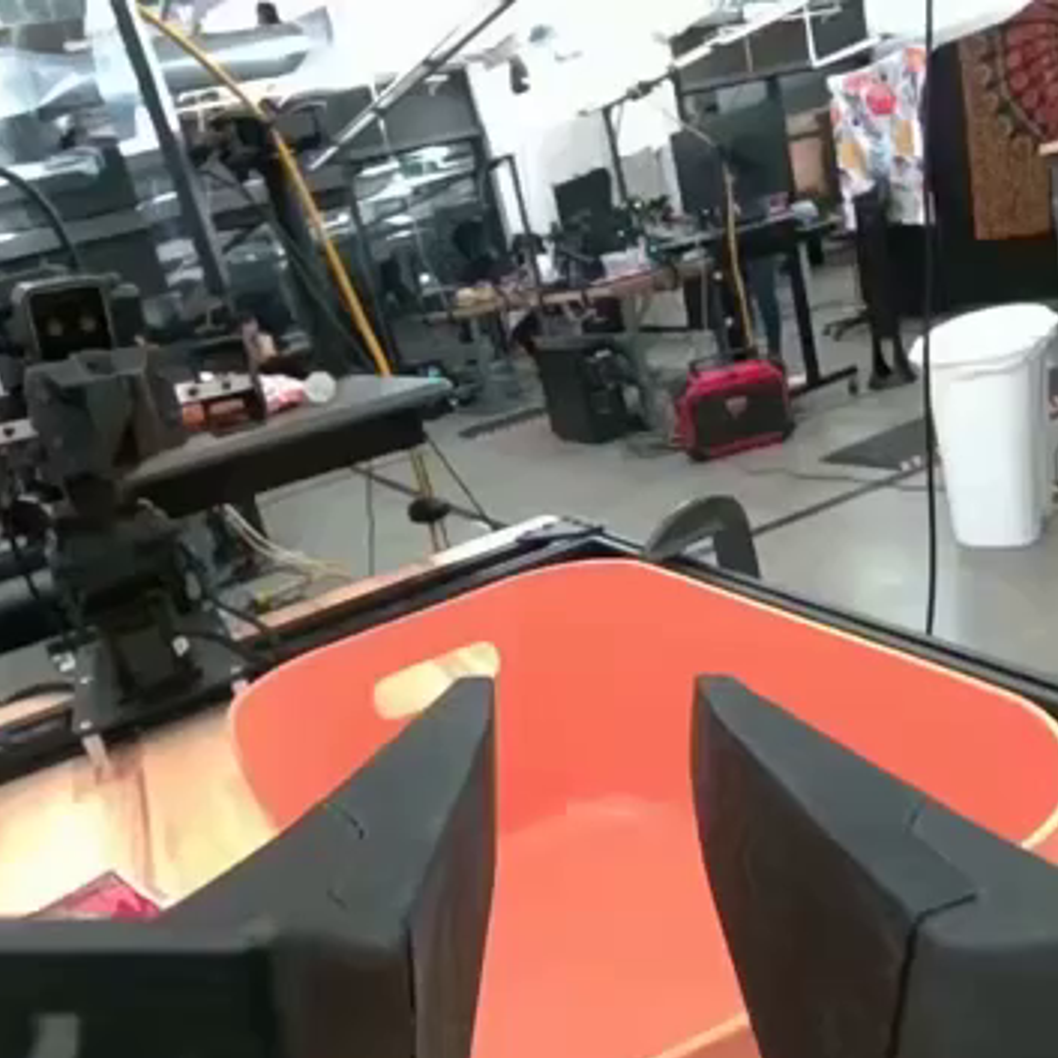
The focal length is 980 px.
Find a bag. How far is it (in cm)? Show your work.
Pixel: (735, 403)
Edges: (680, 413), (790, 406)
Size in pixels = sqrt((790 - 680)^2 + (413 - 406)^2) = 110 px
Physical size ≈ 49.5 cm
Depth = focal length * physical size / size in pixels = 980 * 49.5 / 110 = 441.0 cm
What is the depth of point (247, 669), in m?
0.71
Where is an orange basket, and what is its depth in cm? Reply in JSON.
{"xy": [594, 633], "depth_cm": 42.5}
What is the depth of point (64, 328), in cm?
57.7
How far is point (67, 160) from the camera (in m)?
4.46
